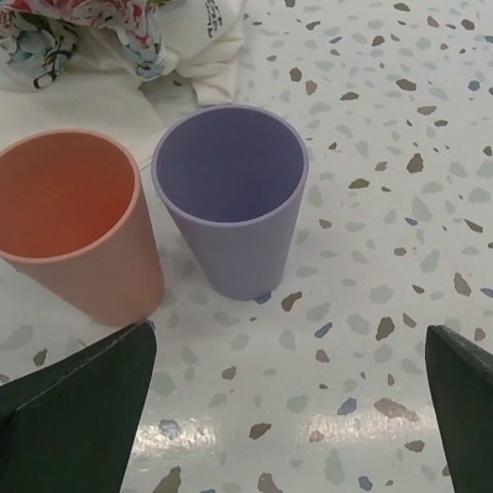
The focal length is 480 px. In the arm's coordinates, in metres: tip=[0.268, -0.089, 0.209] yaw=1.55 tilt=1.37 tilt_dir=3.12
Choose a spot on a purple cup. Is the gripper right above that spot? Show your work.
Purple cup: at (229, 167)
Spot straight below the gripper: (289, 444)
Offset right in the picture ≈ -0.045 m
Offset up in the picture ≈ 0.160 m
Picture right, in the arm's axes = (cos(yaw), sin(yaw)) = (cos(1.55), sin(1.55)) = (0.021, 1.000)
Picture up, in the arm's axes = (-sin(yaw), cos(yaw)) = (-1.000, 0.021)
Move = offset right · picture right + offset up · picture up = -0.045 · (0.021, 1.000) + 0.160 · (-1.000, 0.021) = (-0.161, -0.042) m
Goal = tip + move = (0.268, -0.089) + (-0.161, -0.042) = (0.107, -0.131) m
Length of the move = √((-0.161)² + (-0.042)²) = 0.166 m
Lined up (within 0.02 m)? 0.166 ≥ 0.02, so no
